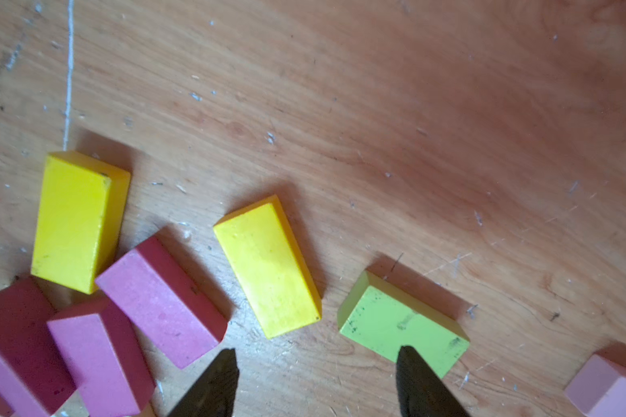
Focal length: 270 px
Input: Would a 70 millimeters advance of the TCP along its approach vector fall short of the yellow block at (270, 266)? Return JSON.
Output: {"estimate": false}
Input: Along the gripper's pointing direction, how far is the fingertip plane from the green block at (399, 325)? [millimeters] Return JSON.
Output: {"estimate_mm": 34}
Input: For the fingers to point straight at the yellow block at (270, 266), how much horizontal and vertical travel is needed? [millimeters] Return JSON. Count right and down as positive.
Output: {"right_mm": -24, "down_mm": -9}
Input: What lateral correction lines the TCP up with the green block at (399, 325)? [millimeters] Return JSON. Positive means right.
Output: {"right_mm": 39}
